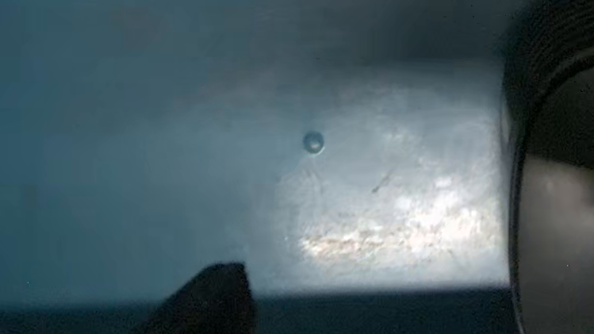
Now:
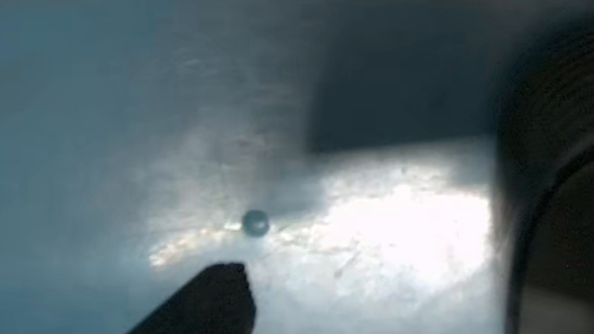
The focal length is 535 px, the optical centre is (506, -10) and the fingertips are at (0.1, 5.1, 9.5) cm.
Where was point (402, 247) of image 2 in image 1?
[427, 168]
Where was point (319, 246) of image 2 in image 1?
[361, 164]
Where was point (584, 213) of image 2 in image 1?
[567, 114]
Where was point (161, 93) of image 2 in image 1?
[247, 36]
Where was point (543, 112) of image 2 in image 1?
[537, 44]
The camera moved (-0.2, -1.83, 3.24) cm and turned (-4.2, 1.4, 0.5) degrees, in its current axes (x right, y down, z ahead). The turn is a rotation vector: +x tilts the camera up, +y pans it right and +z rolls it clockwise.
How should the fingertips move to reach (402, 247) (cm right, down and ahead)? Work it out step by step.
In image 1: (427, 168)
Lens distortion: small
With the camera's turn undone = (427, 168) rotated by (4.2, -1.4, -0.5) degrees = (417, 127)
Shift in y = 127 - 247 = -120 px
Pixels from centre = 127 - (-10) = 137 px
Depth = (focal length · move down - pixels from centre · move ahead) / shift = (535 · (-1.83) - 137 · 3.24) / (-120) = (-979.05 - 443.88) / (-120) = -1422.93 / (-120) = 11.9 cm
Right of the camera ≈ -2.3 cm
Down from the camera ≈ 5.3 cm
Offset = (right, down, depth) - fingertips = (-2.3, 5.3, 11.9) - (0.1, 5.1, 9.5) = (-2.4, 0.2, 2.4) cm
Between the fingers? no
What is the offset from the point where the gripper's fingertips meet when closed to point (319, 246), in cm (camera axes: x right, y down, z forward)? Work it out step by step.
In image 1: (361, 164)
Lens distortion: small
With the camera's turn undone = (361, 164) rotated by (4.2, -1.4, -0.5) degrees = (351, 124)
Shift in y = 124 - 246 = -122 px
Pixels from centre = 124 - (-10) = 134 px
Depth = (focal length · move down - pixels from centre · move ahead) / shift = (535 · (-1.83) - 134 · 3.24) / (-122) = (-979.05 - 434.16) / (-122) = -1413.21 / (-122) = 11.6 cm
Right of the camera ≈ -4.1 cm
Down from the camera ≈ 5.2 cm
Offset = (right, down, depth) - fingertips = (-4.1, 5.2, 11.6) - (0.1, 5.1, 9.5) = (-4.2, 0.1, 2.1) cm
Between the fingers? no
